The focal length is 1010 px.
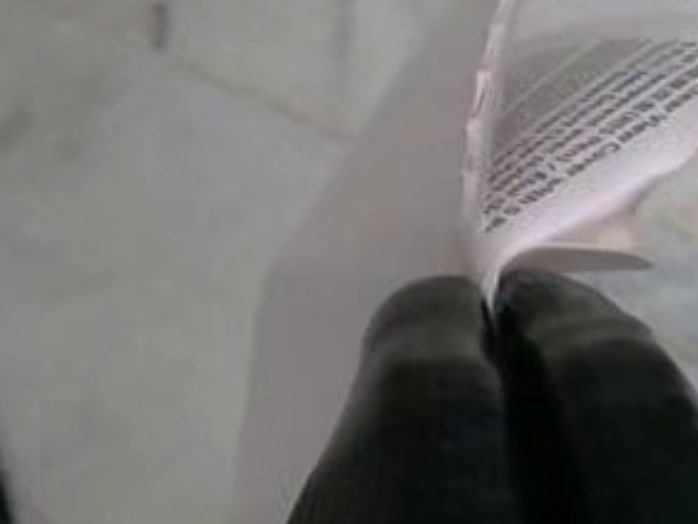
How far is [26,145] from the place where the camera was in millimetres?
705

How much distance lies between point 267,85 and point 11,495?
32.7 cm

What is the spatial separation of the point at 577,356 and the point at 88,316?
0.65m

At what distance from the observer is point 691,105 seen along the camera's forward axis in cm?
13.2

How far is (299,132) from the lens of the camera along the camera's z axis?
0.68m

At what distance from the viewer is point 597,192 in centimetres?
12.2

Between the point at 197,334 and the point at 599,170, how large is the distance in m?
0.58

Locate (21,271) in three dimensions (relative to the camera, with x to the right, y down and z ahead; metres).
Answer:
(-0.225, 0.007, 0.702)

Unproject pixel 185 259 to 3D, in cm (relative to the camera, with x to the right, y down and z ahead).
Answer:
(-11.0, -0.2, 69.0)

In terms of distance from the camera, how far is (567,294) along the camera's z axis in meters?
0.09

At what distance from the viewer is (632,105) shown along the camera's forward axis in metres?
0.13

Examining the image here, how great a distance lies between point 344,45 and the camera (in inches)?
26.88

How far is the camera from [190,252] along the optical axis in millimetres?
690

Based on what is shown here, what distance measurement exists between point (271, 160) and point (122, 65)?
123mm

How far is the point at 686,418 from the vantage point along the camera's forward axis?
67 millimetres

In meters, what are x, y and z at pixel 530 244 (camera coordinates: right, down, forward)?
(0.020, -0.002, 0.112)

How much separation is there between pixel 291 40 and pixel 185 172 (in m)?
0.11

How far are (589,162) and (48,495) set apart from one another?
0.64m
